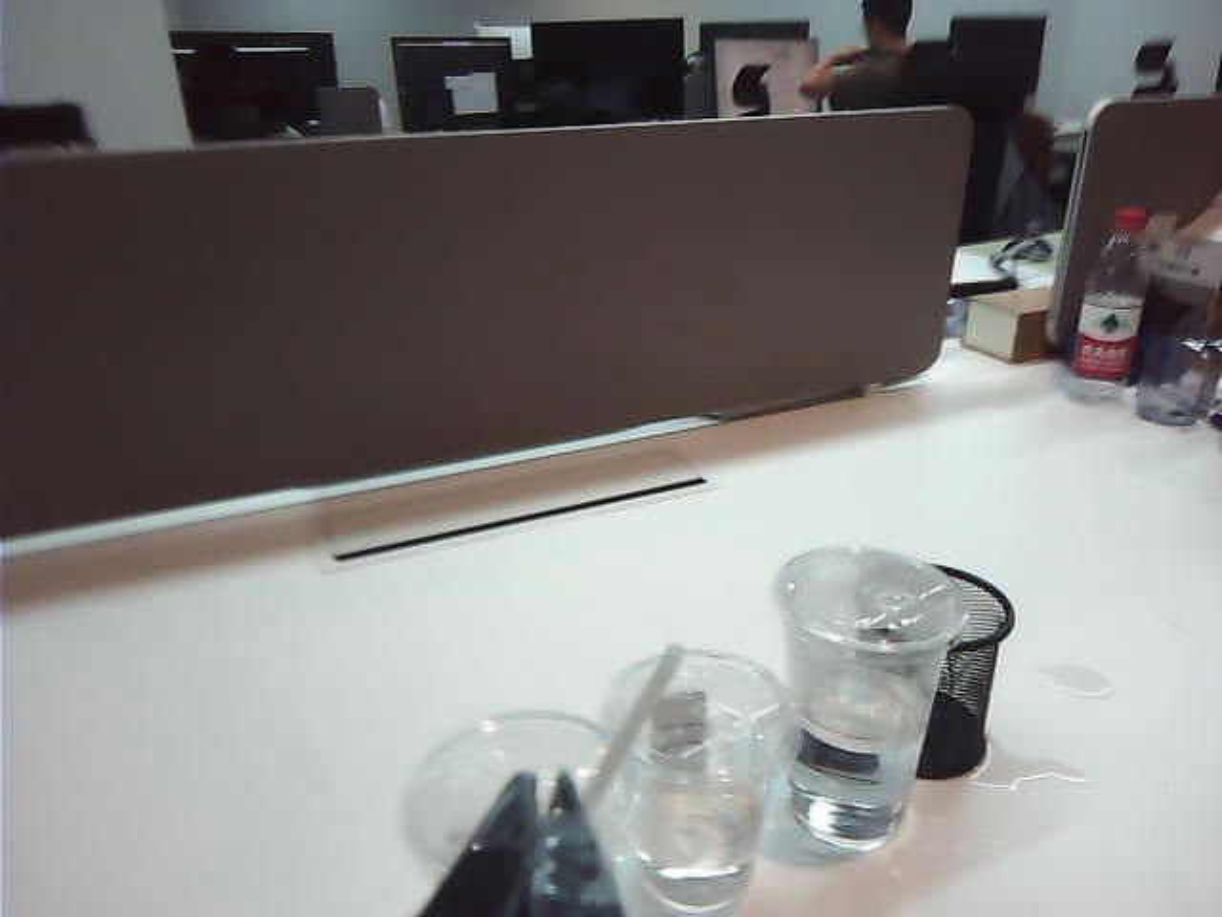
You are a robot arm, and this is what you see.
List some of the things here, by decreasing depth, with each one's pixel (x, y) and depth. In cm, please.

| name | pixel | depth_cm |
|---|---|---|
| black computer monitor | [233, 85] | 307.1 |
| small cardboard box | [1009, 325] | 122.9 |
| plastic water bottle | [1104, 342] | 105.8 |
| brown desk divider | [182, 327] | 76.8 |
| black mesh pen holder | [955, 742] | 51.9 |
| clear plastic lid | [852, 597] | 44.5 |
| clear plastic cup | [869, 635] | 41.9 |
| clear plastic cup | [697, 780] | 39.7 |
| clear plastic cup | [455, 784] | 35.9 |

